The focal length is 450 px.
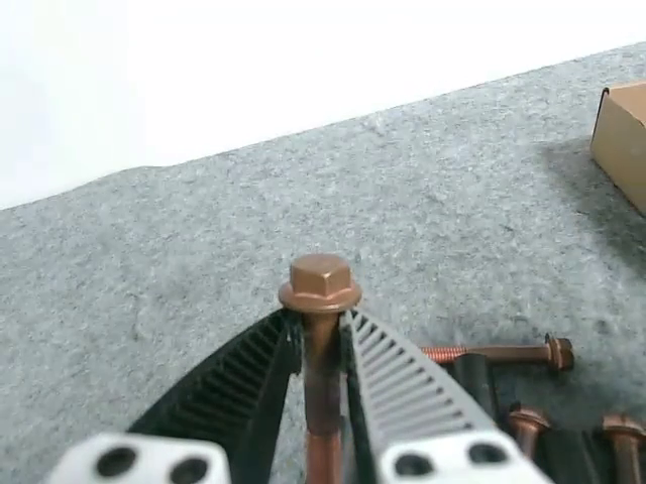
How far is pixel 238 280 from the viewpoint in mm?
293

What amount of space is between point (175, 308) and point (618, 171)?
29.7 centimetres

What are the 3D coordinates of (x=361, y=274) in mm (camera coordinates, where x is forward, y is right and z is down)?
(279, 24, 20)

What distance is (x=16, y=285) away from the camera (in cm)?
33.1

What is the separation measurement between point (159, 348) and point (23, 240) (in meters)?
0.200

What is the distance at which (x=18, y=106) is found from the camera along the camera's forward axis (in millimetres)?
382

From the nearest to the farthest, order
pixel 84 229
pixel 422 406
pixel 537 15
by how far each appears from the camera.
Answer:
pixel 422 406, pixel 84 229, pixel 537 15

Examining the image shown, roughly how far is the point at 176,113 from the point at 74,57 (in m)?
0.087

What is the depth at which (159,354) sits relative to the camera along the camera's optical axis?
0.258 meters

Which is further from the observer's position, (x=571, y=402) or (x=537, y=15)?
(x=537, y=15)

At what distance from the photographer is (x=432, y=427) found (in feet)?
0.266

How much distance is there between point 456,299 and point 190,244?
191mm

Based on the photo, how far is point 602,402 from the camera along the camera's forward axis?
19.4 cm

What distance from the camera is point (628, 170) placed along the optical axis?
28.7 cm

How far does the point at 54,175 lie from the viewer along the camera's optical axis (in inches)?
16.69

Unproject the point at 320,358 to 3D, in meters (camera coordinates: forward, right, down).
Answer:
(0.122, 0.000, 0.031)

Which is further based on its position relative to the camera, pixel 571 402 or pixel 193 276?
pixel 193 276
